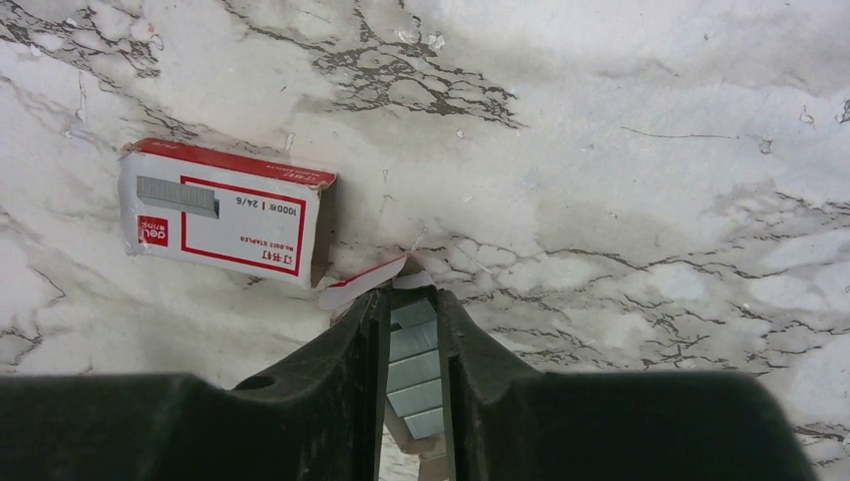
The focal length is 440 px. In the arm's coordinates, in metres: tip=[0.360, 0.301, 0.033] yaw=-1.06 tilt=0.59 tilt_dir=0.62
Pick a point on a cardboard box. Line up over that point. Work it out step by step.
Cardboard box: pixel (226, 210)
Spot straight below the gripper: (415, 285)
Offset right in the image: about -0.062 m
Offset up in the image: about 0.031 m
Image right, in the arm's axes = (cos(yaw), sin(yaw)) = (cos(-1.06), sin(-1.06)) = (0.489, -0.872)
Image up, in the arm's axes = (-sin(yaw), cos(yaw)) = (0.872, 0.489)
Move = offset right * image right + offset up * image up = -0.062 * (0.489, -0.872) + 0.031 * (0.872, 0.489) = (-0.003, 0.069) m
Target = tip + move = (0.360, 0.301) + (-0.003, 0.069) = (0.357, 0.370) m
Distance to move = sqrt((-0.003)^2 + 0.069^2) = 0.069 m
Already lined up (within 0.02 m)? 0.069 >= 0.02, so no
